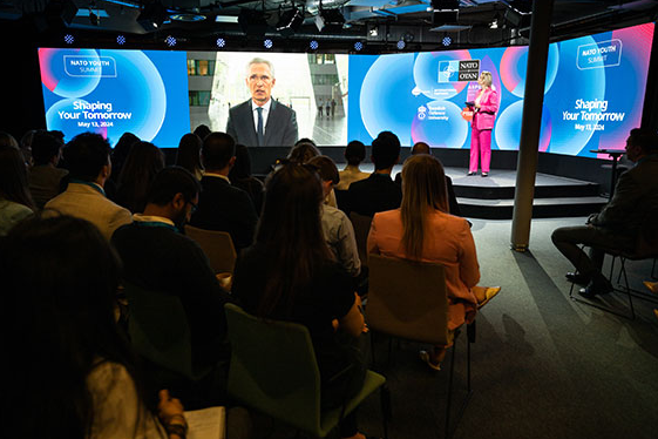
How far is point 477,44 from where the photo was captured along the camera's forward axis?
11.9 metres

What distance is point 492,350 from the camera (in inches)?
128

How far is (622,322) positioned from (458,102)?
7.26 m

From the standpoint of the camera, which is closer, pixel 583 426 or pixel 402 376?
pixel 583 426

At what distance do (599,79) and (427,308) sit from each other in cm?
770

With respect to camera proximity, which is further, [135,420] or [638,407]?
[638,407]

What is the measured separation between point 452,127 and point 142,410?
10.1 metres

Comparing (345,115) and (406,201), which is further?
(345,115)

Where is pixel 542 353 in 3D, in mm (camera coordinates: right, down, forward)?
(1484, 936, 3216)

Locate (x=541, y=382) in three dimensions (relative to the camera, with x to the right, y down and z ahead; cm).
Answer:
(132, 101, 288)

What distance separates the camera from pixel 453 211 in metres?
4.01

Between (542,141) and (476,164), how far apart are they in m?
1.52

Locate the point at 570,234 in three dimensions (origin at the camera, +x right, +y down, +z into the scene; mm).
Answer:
(2159, 133, 4163)

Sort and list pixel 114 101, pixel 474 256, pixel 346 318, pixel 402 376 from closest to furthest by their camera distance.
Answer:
pixel 346 318
pixel 474 256
pixel 402 376
pixel 114 101

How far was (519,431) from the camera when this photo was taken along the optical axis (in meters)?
2.42

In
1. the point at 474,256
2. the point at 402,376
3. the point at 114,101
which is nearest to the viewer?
the point at 474,256

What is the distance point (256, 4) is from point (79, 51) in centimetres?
394

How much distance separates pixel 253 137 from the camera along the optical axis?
969cm

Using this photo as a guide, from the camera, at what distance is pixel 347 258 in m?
2.65

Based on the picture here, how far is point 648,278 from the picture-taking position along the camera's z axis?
4608 millimetres

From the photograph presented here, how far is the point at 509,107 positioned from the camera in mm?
9886

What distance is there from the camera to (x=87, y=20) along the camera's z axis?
9.77m

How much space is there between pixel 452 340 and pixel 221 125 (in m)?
8.03
